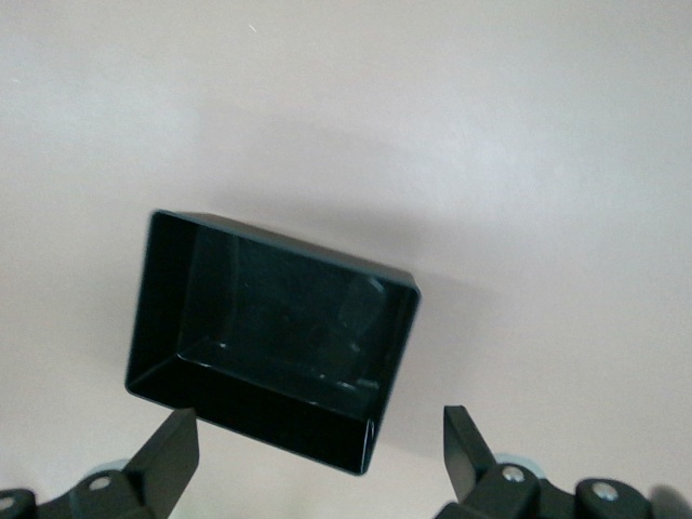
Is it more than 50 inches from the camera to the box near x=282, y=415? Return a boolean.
False
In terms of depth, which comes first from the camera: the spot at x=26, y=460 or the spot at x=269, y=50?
The spot at x=269, y=50.
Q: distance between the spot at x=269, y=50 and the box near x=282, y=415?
Approx. 18.6 inches.
